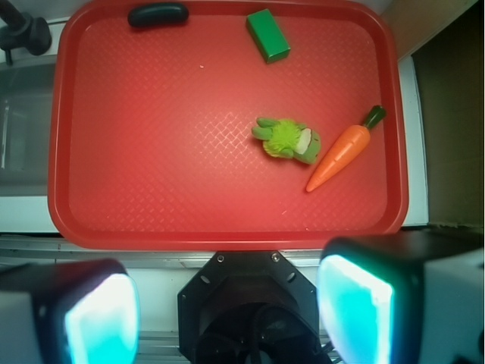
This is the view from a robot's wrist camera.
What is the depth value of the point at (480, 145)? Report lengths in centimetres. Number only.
22.8

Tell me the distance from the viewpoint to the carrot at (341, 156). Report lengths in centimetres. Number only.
27.1

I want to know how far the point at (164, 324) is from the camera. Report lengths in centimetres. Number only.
27.7

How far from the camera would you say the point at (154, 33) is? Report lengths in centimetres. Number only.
29.7

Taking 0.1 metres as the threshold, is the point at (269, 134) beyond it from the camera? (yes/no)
Yes.

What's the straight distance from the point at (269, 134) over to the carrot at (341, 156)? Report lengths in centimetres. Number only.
8.4

